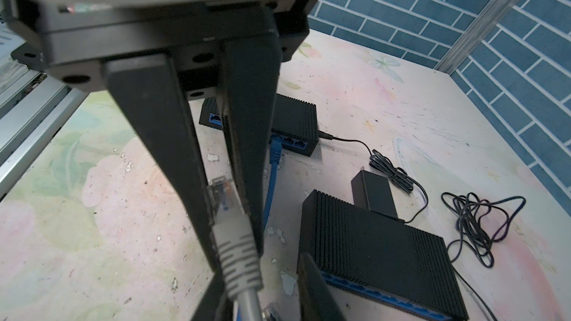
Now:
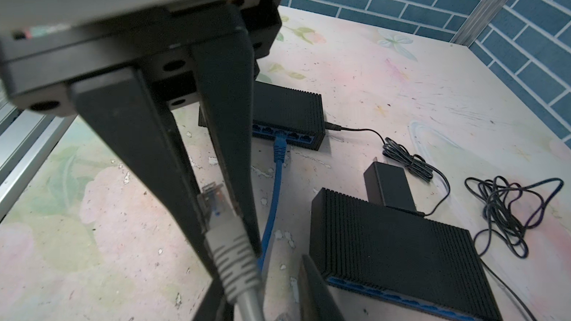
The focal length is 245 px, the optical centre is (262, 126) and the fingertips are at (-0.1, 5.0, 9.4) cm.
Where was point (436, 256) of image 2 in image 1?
[414, 259]
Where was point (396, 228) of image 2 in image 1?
[379, 231]
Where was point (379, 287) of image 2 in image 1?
[361, 283]
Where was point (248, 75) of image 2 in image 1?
[274, 76]
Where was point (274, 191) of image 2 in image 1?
[269, 190]
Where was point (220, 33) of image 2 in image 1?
[253, 32]
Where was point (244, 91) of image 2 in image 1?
[269, 91]
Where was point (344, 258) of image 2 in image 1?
[332, 255]
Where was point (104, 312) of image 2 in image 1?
[103, 291]
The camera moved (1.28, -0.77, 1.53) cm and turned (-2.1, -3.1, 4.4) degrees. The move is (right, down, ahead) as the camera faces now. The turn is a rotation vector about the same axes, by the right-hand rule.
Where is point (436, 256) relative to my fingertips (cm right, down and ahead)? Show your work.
In image 1: (414, 259)
Lens distortion: small, but non-square pixels can throw off triangulation
Depth by eye ≈ 20.3 cm
Right of the camera ≈ 14.5 cm
Down from the camera ≈ 10.1 cm
From the fingertips = (right, down, depth) - fingertips = (14.5, 10.1, 20.3) - (-0.1, 5.0, 9.4) = (14.6, 5.1, 10.9) cm
Is that point where the fingertips would close? no
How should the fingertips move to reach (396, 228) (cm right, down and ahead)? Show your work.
In image 1: (379, 231)
Lens distortion: small, but non-square pixels can throw off triangulation
Depth by eye ≈ 21.3 cm
Right of the camera ≈ 11.6 cm
Down from the camera ≈ 8.3 cm
From the fingertips = (right, down, depth) - fingertips = (11.6, 8.3, 21.3) - (-0.1, 5.0, 9.4) = (11.7, 3.3, 11.9) cm
Is that point where the fingertips would close? no
